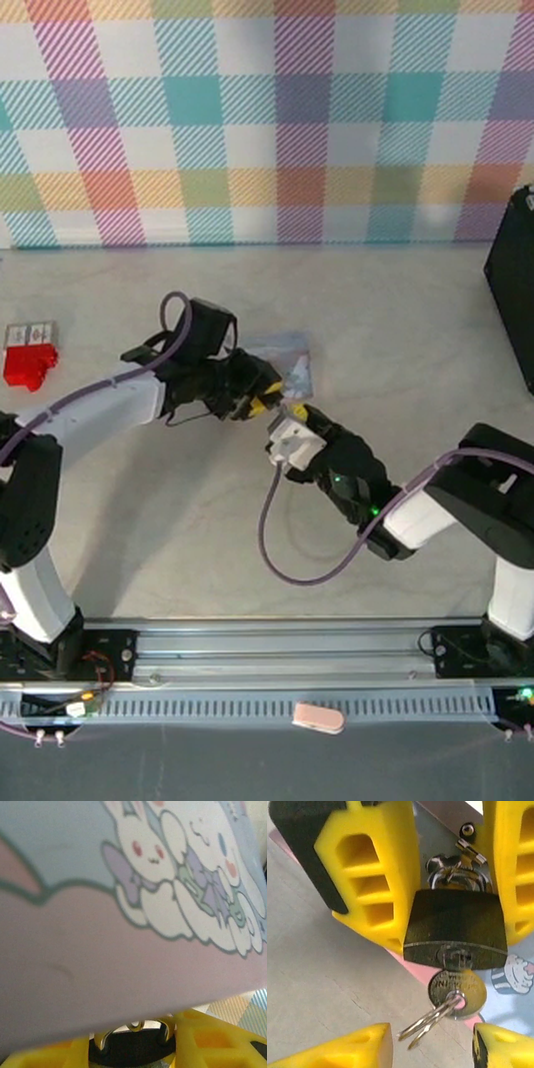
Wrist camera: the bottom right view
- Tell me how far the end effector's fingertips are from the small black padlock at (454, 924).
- Around 4 cm, I'd say.
